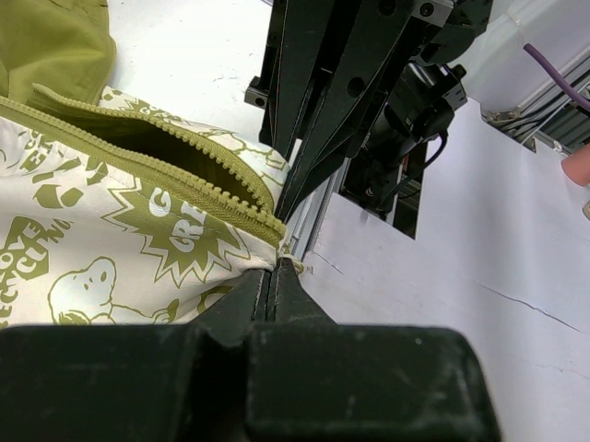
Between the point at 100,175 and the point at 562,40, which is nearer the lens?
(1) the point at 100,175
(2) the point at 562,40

(1) the point at 100,175

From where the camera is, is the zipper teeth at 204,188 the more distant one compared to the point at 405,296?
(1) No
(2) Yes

(1) No

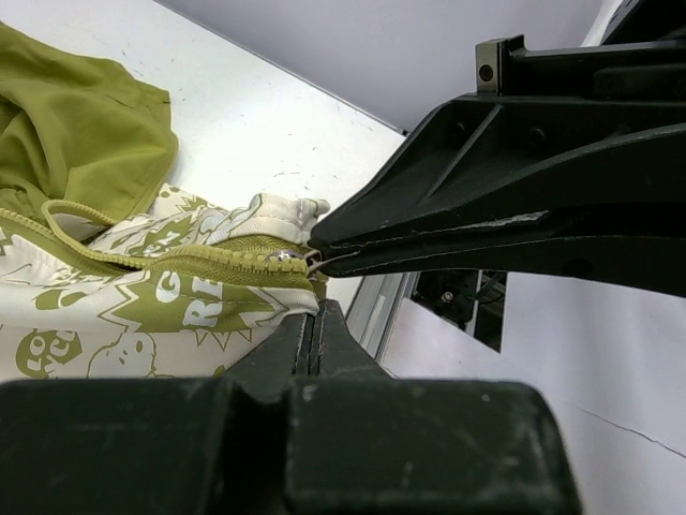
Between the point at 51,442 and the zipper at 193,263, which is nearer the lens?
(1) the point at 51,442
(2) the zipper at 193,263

(1) the point at 51,442

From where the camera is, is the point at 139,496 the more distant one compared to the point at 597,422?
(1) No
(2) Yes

(1) No

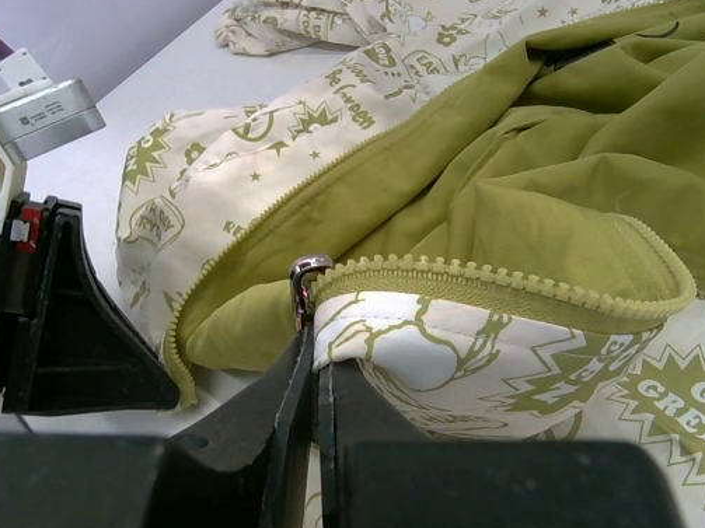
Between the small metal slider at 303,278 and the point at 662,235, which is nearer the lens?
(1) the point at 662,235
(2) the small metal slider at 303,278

(2) the small metal slider at 303,278

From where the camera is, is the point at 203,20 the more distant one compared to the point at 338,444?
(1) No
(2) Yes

(2) Yes

